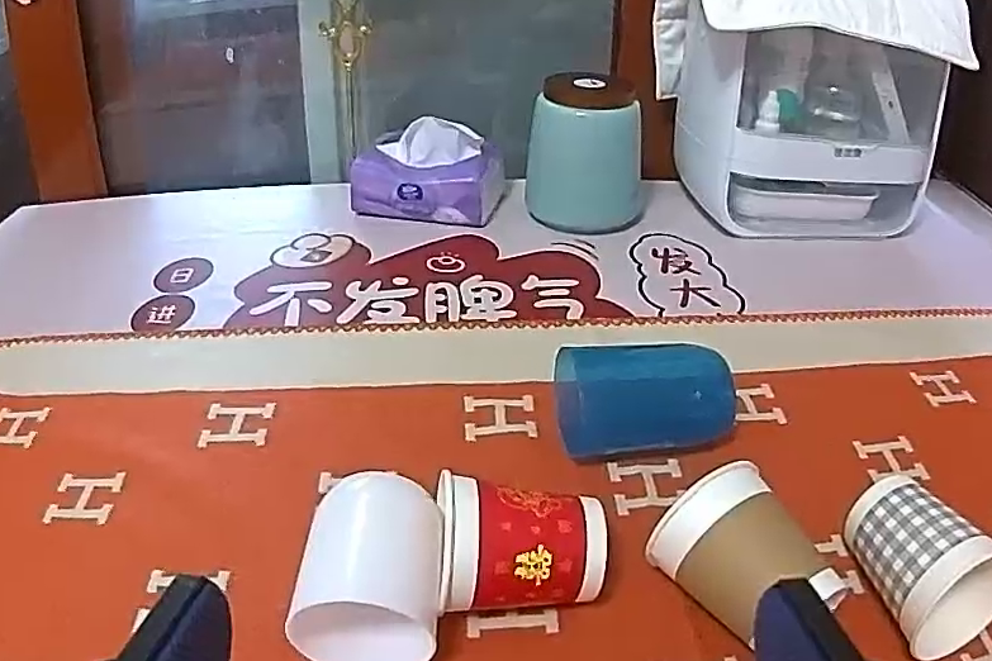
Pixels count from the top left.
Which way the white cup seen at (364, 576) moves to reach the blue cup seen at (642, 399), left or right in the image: right.
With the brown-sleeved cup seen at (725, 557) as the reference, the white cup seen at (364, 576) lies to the left in the picture.
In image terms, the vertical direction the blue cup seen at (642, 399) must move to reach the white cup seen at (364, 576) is down.
